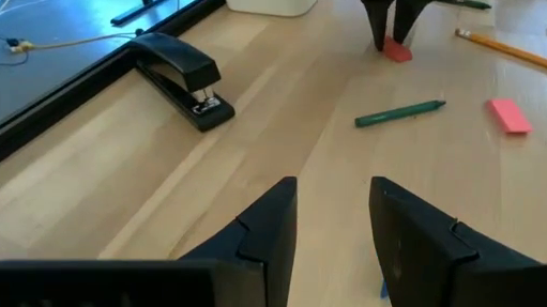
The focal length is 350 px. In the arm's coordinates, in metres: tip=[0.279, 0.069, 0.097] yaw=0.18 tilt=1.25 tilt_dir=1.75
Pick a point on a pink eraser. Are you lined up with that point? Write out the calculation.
Pink eraser: pixel (516, 125)
Where the gripper would land if it went straight down: below the picture
Gap right in the picture ≈ 0.165 m
Gap up in the picture ≈ 0.156 m
Picture right, in the arm's axes = (cos(yaw), sin(yaw)) = (cos(0.18), sin(0.18)) = (0.984, 0.179)
Picture up, in the arm's axes = (-sin(yaw), cos(yaw)) = (-0.179, 0.984)
Move = gap right · picture right + gap up · picture up = 0.165 · (0.984, 0.179) + 0.156 · (-0.179, 0.984) = (0.134, 0.183) m
Target = tip + move = (0.279, 0.069) + (0.134, 0.183) = (0.413, 0.252) m
Length of the move = √(0.134² + 0.183²) = 0.227 m
Lined up (within 0.02 m)? 0.227 ≥ 0.02, so no
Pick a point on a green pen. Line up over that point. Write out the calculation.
Green pen: pixel (406, 111)
Where the gripper would land if it went straight down: below the picture
Gap right in the picture ≈ 0.078 m
Gap up in the picture ≈ 0.180 m
Picture right, in the arm's axes = (cos(yaw), sin(yaw)) = (cos(0.18), sin(0.18)) = (0.984, 0.179)
Picture up, in the arm's axes = (-sin(yaw), cos(yaw)) = (-0.179, 0.984)
Move = gap right · picture right + gap up · picture up = 0.078 · (0.984, 0.179) + 0.180 · (-0.179, 0.984) = (0.045, 0.191) m
Target = tip + move = (0.279, 0.069) + (0.045, 0.191) = (0.324, 0.260) m
Length of the move = √(0.045² + 0.191²) = 0.196 m
Lined up to begin with (within 0.02 m)? 0.196 ≥ 0.02, so no
